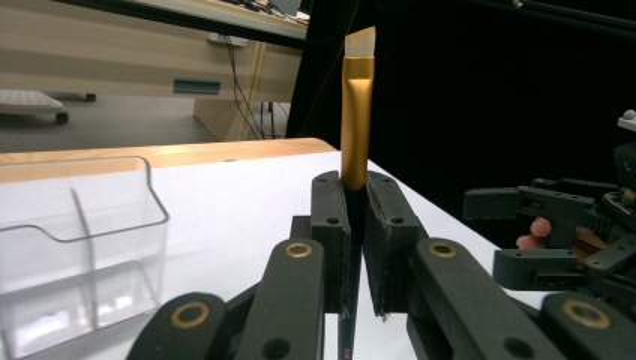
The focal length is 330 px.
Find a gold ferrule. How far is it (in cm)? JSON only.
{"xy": [359, 66], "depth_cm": 8.8}
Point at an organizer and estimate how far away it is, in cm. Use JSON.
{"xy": [84, 216], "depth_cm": 22.1}
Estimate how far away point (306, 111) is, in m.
1.579
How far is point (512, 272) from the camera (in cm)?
18.8
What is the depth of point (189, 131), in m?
1.871
